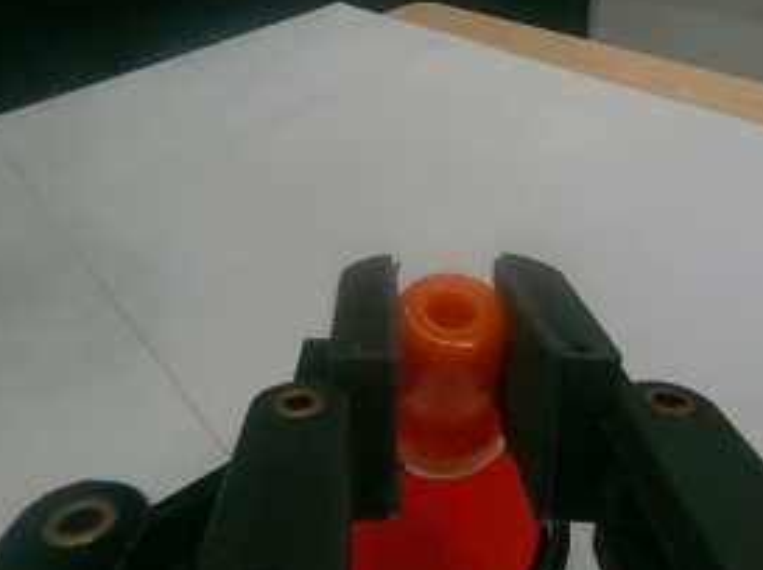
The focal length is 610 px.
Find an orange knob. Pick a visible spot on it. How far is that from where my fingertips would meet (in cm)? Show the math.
Where the fingertips would meet: at (440, 308), depth ≈ 11.2 cm
Orange knob: at (454, 314), depth ≈ 9.5 cm
Forward = object depth - fingertip depth = 9.5 - 11.2 = -1.7 cm
Right of the fingertips ≈ 0.1 cm
Down from the fingertips ≈ 0.0 cm
Distance = √(forward² + right² + down²) = √((-1.7)² + 0.1² + 0.0²) = 1.7 cm
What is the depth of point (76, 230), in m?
0.285
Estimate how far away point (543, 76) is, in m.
0.374
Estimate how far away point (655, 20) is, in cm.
150.5
